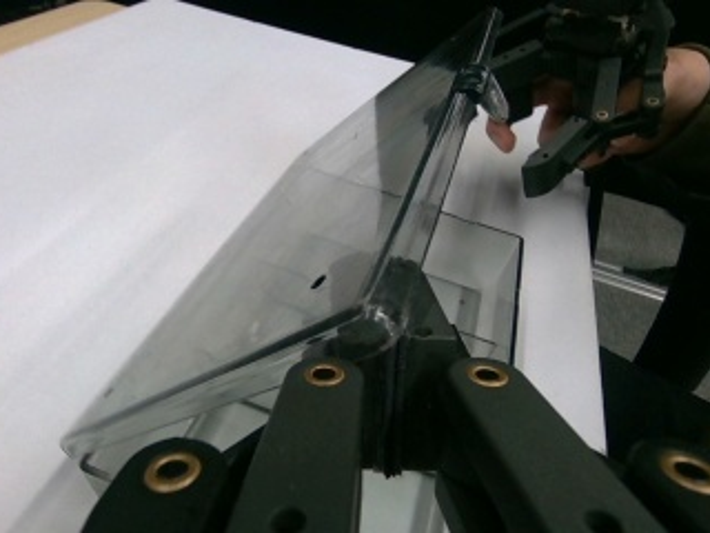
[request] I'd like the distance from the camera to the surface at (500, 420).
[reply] 6.2 cm.
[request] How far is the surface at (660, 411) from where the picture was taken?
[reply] 36.2 cm.
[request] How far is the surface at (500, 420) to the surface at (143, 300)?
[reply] 21.7 cm.
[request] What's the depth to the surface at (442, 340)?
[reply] 7.8 cm.
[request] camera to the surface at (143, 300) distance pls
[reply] 23.9 cm.
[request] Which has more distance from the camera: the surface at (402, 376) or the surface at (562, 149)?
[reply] The surface at (562, 149).
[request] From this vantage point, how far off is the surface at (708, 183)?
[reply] 34.9 cm.
